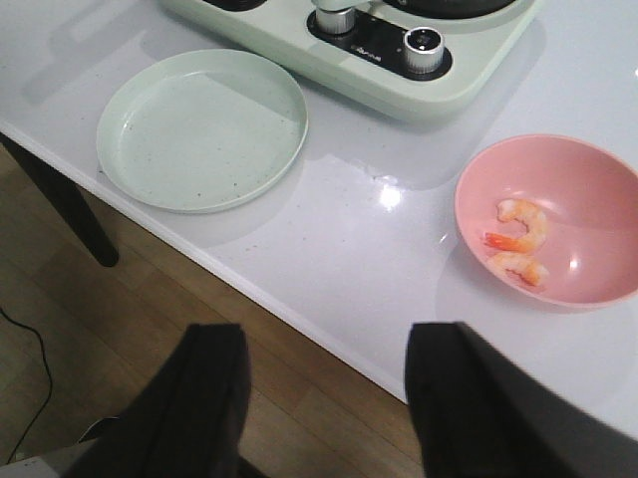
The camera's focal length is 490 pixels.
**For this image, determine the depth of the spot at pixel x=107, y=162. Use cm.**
41.9 centimeters.

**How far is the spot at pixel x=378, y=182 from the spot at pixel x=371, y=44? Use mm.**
117 millimeters.

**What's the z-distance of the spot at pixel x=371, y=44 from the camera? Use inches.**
16.3 inches.

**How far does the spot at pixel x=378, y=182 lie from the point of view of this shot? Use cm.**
41.6 centimeters.

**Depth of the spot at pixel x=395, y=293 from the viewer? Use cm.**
36.5 centimeters.

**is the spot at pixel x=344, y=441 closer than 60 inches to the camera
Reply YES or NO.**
YES.

